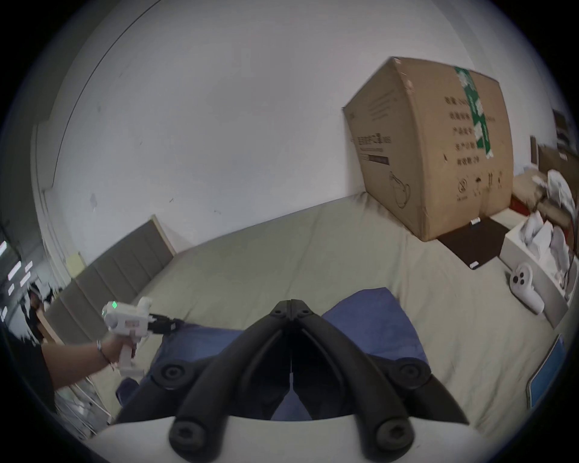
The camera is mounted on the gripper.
depth of the spot at <398, 152>
Judging by eye, the spot at <398, 152> is 40.2 centimeters from the camera.
Camera-wise, the spot at <283, 241> or the spot at <403, 160>, which is closer?
The spot at <283, 241> and the spot at <403, 160> differ in depth, and the closer of them is the spot at <403, 160>.
Tell me how far into the scene the spot at <250, 161> sits, measured from the camera.
The range from the camera to the spot at <250, 161> is 91.1 centimeters.
Of the two, the spot at <393, 192> and the spot at <393, 110>, which is closest to the camera?
Checking the spot at <393, 192> against the spot at <393, 110>, the one with less depth is the spot at <393, 110>.
Let me know the depth of the spot at <180, 305>.
The spot at <180, 305> lies at roughly 52.7 centimeters from the camera.
How far is the spot at <393, 192> from the spot at <393, 110>?
The distance separating the spot at <393, 192> and the spot at <393, 110> is roughly 29.7 centimeters.
